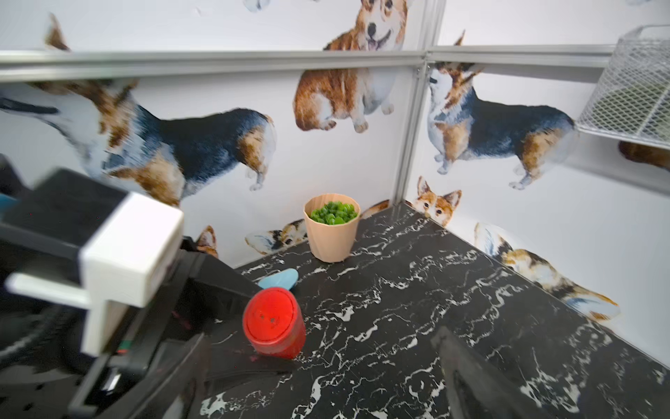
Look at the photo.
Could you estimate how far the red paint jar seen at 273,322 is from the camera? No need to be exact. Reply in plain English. Depth: 133 millimeters.
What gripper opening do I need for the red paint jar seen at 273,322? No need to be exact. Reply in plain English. 33 millimeters
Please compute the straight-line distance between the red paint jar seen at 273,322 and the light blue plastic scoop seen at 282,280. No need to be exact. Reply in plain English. Close to 394 millimeters.
